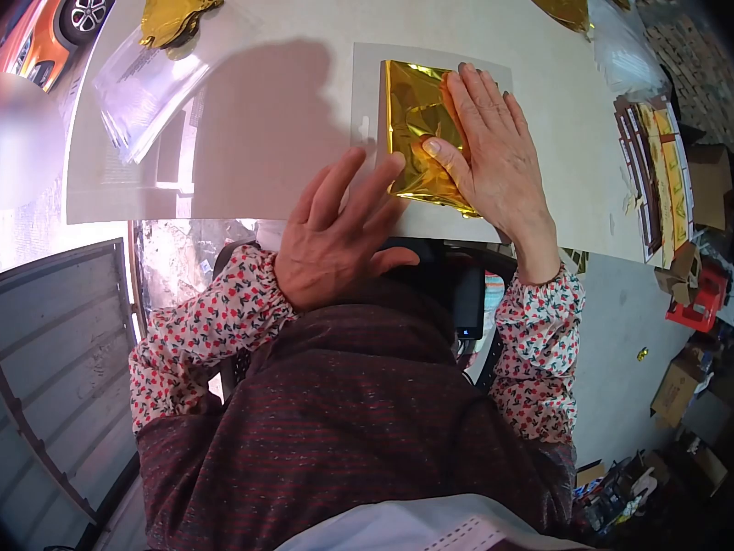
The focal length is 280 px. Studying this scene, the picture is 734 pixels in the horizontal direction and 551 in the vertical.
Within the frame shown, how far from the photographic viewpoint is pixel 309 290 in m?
0.232

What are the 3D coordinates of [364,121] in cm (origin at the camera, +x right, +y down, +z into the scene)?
(-0.1, -13.8, 22.6)

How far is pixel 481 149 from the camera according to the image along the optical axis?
20.8 cm

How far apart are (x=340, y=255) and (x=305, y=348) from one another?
0.149 m

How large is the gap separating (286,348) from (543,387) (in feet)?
1.002

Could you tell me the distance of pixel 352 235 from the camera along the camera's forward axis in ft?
0.669

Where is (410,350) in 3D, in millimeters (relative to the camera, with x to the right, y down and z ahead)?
(52, 89, 325)

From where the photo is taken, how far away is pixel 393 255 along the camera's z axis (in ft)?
0.783

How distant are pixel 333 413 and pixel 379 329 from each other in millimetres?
124

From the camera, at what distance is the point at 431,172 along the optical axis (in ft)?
0.756

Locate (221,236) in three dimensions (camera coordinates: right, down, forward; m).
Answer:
(-0.590, -0.159, 1.026)

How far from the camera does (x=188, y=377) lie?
9.41 inches

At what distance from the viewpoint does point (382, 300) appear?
0.394 m

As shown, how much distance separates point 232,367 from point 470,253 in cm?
52.7

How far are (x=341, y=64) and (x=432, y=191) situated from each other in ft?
0.494

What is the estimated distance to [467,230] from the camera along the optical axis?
0.254 m

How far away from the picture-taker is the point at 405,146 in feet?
0.707

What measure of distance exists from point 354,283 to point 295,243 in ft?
0.547
